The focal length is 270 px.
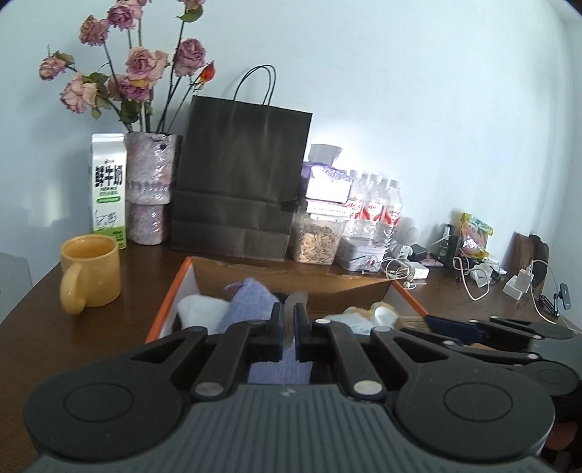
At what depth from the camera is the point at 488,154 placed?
0.756 m

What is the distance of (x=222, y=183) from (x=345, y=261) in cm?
32.9

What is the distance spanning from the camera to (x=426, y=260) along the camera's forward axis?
0.778 m

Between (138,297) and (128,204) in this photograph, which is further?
(128,204)

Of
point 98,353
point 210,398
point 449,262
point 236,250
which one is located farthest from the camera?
point 449,262

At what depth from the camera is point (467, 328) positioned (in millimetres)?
179

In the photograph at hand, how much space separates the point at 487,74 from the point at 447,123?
0.342 metres

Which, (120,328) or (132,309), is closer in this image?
(120,328)

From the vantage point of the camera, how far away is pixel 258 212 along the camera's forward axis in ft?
1.849

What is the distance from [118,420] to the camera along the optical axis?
1.59 inches

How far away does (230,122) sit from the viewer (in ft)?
1.645

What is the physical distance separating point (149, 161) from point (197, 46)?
0.241 m

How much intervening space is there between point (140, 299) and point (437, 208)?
84.4 centimetres

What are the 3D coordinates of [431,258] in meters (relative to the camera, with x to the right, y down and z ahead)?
(0.456, 0.051, 0.788)

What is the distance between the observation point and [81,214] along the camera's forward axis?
573 mm

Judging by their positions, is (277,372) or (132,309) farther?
(132,309)

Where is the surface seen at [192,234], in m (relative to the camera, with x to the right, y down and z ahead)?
(-0.203, -0.018, 0.550)

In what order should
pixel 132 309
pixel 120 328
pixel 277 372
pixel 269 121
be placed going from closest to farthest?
pixel 277 372
pixel 120 328
pixel 132 309
pixel 269 121

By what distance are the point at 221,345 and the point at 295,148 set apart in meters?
0.503

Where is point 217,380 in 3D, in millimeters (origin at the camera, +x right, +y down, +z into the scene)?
(-18, 35, 61)

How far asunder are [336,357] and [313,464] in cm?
4.0

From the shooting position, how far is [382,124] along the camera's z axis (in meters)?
0.655

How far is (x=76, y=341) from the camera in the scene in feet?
0.785
